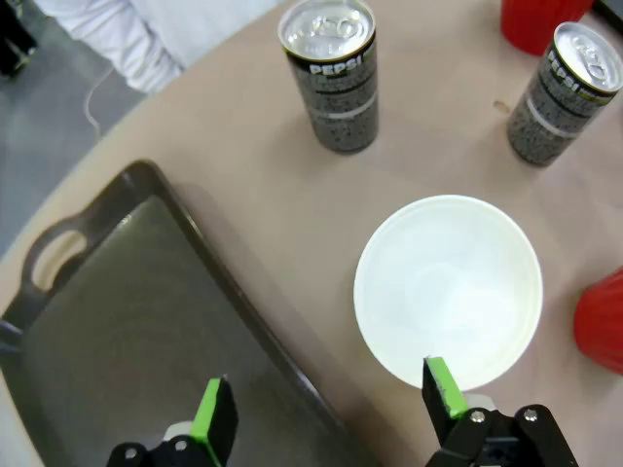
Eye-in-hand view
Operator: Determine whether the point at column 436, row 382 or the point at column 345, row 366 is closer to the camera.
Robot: The point at column 436, row 382 and the point at column 345, row 366 differ in depth, and the closer of them is the point at column 436, row 382.
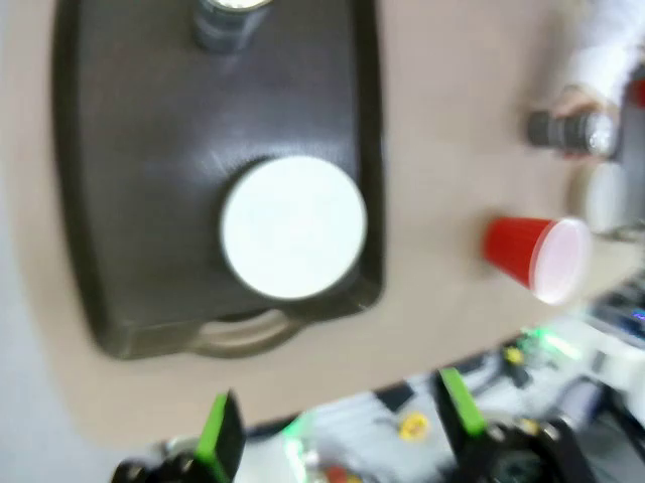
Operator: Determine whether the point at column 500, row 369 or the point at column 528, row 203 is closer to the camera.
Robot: The point at column 500, row 369 and the point at column 528, row 203 differ in depth, and the closer of them is the point at column 528, row 203.
